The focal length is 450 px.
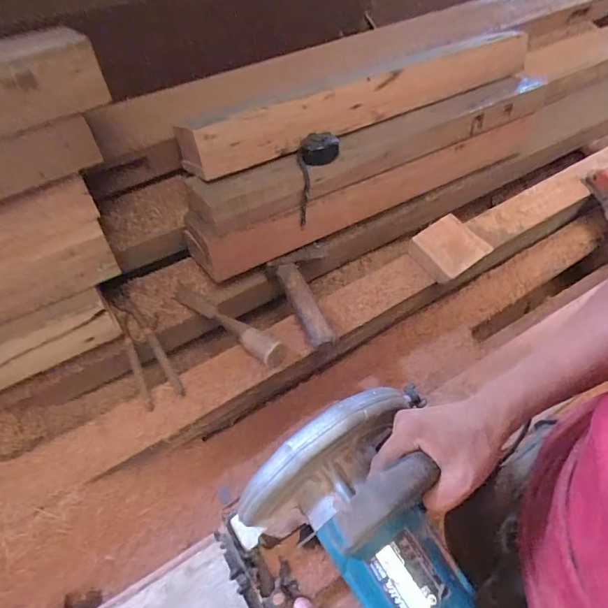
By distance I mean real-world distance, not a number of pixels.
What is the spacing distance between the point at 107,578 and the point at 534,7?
1539 mm

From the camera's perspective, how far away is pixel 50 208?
59.0 centimetres

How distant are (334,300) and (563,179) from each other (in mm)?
605

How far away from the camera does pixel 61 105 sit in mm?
530

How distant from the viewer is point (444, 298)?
2.875 ft

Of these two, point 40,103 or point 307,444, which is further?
point 40,103

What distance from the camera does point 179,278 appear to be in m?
0.78

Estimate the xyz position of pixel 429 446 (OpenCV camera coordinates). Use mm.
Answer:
(106, 120, 377)

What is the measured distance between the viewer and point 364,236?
891 millimetres

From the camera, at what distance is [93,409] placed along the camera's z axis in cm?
74.1

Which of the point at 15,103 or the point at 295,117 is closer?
the point at 15,103

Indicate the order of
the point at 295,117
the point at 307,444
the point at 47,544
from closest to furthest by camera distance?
the point at 307,444, the point at 47,544, the point at 295,117

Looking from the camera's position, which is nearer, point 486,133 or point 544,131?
point 486,133

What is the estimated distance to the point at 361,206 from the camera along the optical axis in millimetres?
812

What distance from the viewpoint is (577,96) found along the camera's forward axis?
3.886 feet

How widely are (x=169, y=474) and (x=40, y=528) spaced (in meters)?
0.17

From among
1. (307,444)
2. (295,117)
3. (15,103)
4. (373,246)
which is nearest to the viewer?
(307,444)

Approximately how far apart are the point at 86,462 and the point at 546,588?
533 mm

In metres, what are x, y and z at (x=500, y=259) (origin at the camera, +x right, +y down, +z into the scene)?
(0.413, -0.094, 0.941)

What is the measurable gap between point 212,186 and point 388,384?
43.0 cm

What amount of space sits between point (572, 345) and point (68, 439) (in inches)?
23.38

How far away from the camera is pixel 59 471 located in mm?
569

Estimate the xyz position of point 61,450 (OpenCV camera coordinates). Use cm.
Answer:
(-31.4, 18.9, 57.7)
